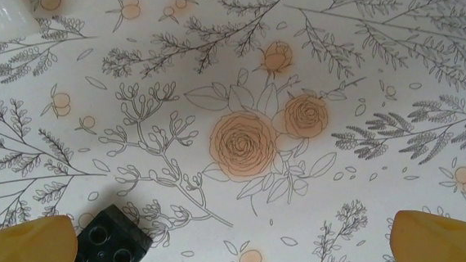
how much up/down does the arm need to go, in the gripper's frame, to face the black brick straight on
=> 5.6 centimetres down
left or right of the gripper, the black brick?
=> left
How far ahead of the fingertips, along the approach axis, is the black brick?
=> ~4.3 centimetres
